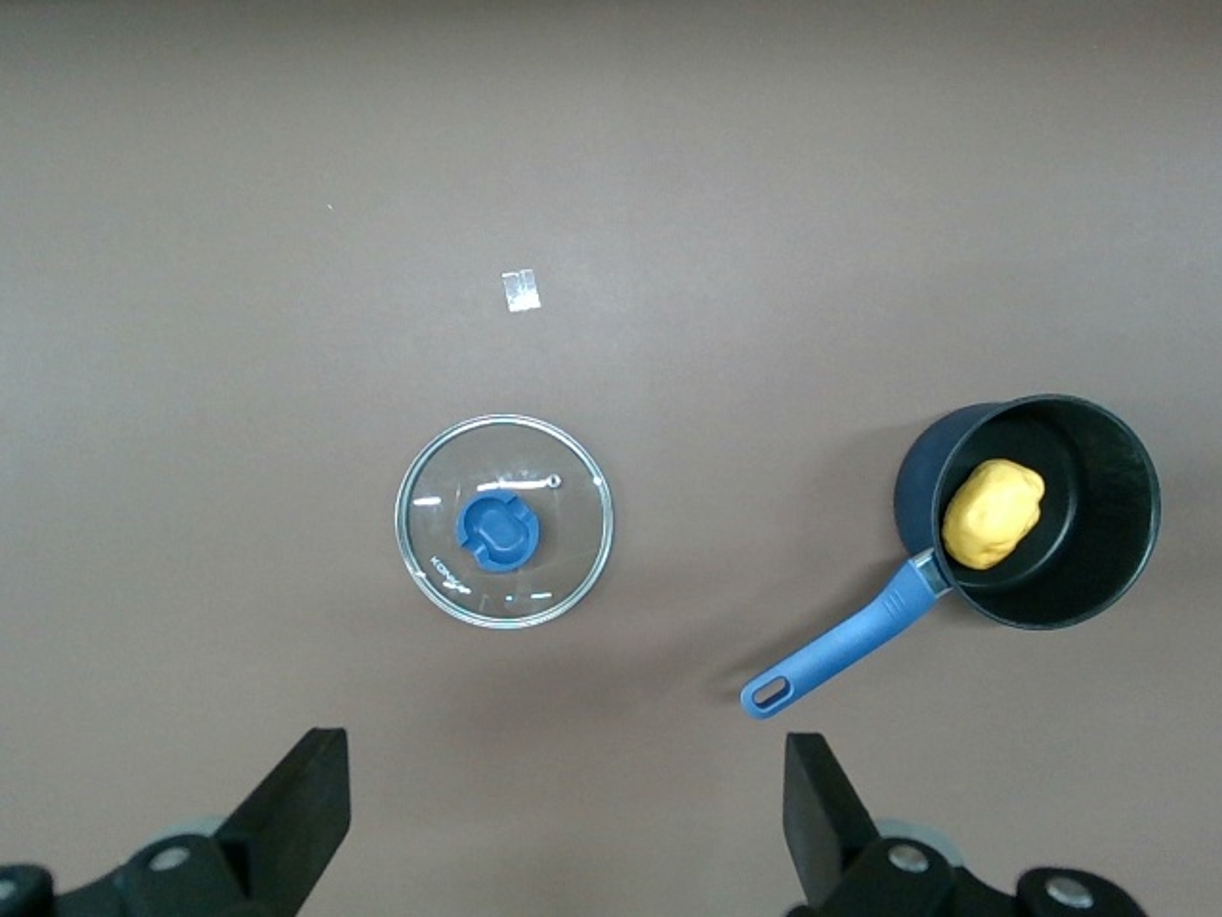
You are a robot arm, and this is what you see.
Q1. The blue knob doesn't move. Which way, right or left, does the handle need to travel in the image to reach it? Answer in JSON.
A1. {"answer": "left"}

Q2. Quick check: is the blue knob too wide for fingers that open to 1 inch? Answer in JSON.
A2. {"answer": true}

